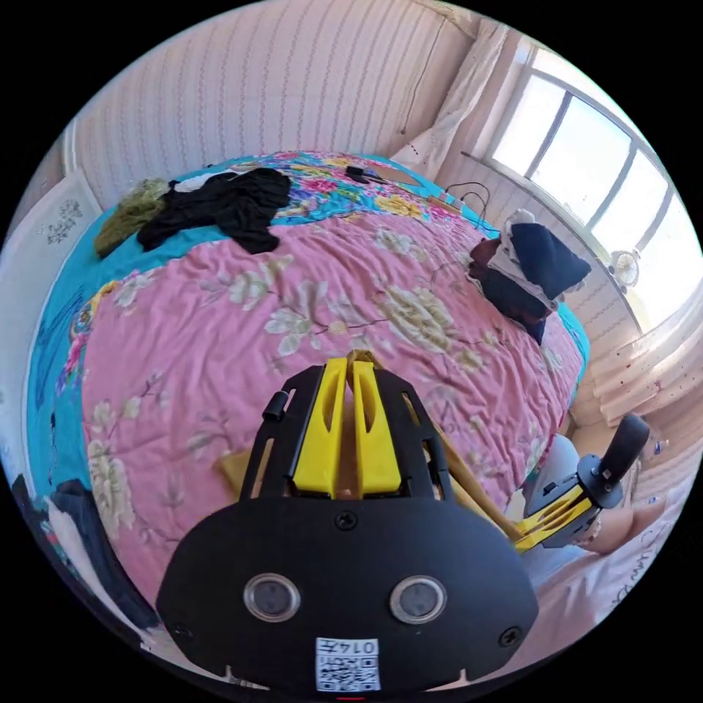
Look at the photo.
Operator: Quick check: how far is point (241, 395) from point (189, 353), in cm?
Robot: 15
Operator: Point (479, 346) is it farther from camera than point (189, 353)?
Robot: yes
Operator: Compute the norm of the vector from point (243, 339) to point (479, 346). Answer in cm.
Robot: 54
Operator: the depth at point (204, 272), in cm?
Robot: 40
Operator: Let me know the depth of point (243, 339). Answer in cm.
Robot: 37
